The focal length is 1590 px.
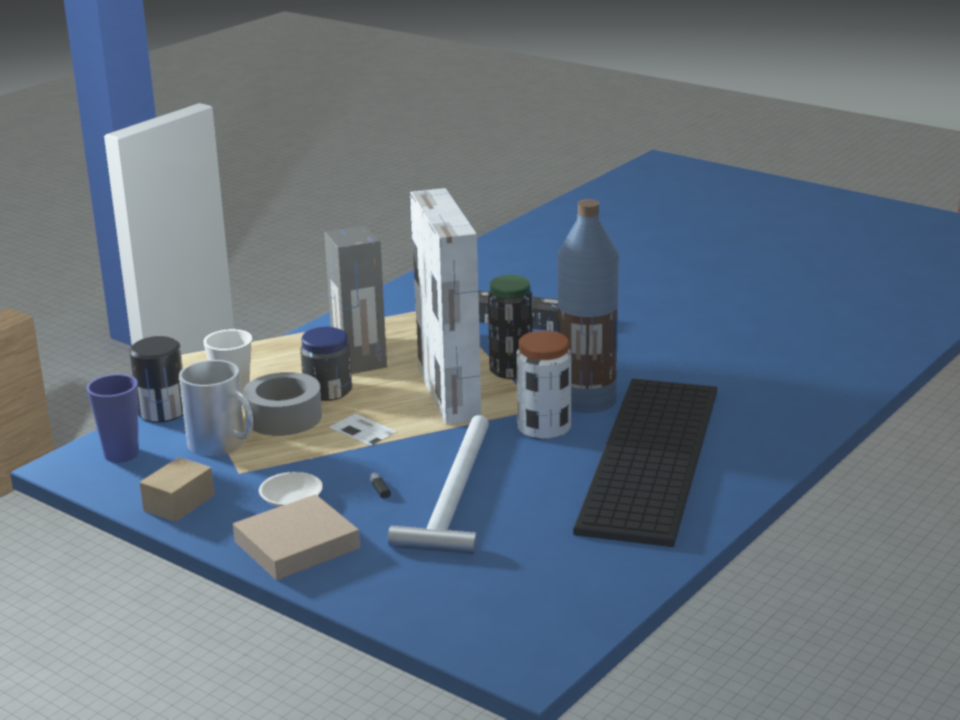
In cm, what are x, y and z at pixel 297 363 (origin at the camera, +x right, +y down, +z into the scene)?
(-28.7, 0.6, 250.2)

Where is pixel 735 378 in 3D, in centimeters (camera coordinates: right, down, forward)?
(39.0, 2.8, 242.3)

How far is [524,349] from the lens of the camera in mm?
2212

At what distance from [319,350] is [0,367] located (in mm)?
1777

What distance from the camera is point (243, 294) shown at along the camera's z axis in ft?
16.66

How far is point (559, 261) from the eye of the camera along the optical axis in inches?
88.92

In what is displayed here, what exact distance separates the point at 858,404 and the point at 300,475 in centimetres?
82.6

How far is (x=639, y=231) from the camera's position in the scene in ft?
9.77

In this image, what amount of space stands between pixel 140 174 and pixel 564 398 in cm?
165.3

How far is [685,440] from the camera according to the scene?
2217mm

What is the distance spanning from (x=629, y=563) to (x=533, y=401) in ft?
1.12

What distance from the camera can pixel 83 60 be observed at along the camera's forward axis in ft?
14.40

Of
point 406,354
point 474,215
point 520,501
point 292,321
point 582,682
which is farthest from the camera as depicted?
point 474,215

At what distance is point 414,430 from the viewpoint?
7.528ft

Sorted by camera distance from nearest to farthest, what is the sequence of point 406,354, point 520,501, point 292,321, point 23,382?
point 520,501 < point 406,354 < point 23,382 < point 292,321

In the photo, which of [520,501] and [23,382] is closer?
[520,501]

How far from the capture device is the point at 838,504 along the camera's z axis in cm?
384.7

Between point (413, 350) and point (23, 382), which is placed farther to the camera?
point (23, 382)

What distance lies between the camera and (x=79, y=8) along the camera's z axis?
4317mm

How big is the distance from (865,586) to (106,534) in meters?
1.77

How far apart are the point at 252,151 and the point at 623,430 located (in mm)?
4373

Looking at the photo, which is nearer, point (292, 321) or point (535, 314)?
point (535, 314)

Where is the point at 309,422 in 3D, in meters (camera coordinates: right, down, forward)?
(-0.247, 0.091, 2.300)
